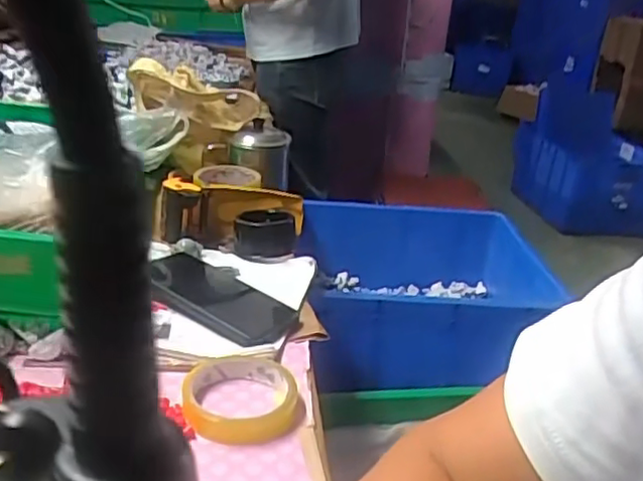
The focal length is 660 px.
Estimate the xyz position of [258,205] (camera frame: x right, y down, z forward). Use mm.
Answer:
(-81, -45, 851)

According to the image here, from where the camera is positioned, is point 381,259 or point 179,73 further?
point 381,259

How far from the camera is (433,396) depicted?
979 mm

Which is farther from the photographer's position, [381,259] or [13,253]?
[381,259]

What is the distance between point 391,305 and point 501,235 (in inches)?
21.18

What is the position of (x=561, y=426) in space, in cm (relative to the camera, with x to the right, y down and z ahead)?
(10.6, 8.2, 28.9)

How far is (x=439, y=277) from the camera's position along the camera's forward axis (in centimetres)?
159.7

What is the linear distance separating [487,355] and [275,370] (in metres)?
0.717

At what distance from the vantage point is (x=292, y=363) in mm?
600

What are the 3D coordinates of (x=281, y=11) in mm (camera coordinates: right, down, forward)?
(-114, -657, 1887)

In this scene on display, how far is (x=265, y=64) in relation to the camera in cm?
190.3

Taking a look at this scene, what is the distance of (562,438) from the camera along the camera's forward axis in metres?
0.289

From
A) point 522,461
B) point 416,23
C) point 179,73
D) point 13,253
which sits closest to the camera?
point 522,461

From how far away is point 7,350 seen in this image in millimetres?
579

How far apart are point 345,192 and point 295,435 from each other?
1.845m

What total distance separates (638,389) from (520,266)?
1317 mm

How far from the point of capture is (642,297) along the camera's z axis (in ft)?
0.869

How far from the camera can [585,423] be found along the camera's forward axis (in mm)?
282

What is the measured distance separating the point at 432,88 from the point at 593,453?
2560 millimetres

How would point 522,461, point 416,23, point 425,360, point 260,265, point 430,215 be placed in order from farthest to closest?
point 416,23 → point 430,215 → point 425,360 → point 260,265 → point 522,461

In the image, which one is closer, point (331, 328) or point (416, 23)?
point (331, 328)

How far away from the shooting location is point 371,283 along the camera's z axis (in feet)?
5.099

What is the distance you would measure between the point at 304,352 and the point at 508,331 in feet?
2.196
